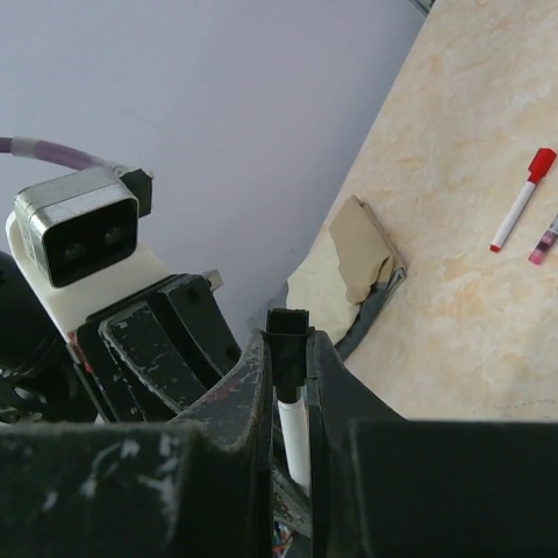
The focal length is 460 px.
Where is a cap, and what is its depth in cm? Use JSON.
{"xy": [545, 156], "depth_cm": 41.0}
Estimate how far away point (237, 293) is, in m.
0.77
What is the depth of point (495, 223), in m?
0.44
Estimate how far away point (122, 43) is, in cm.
63.4
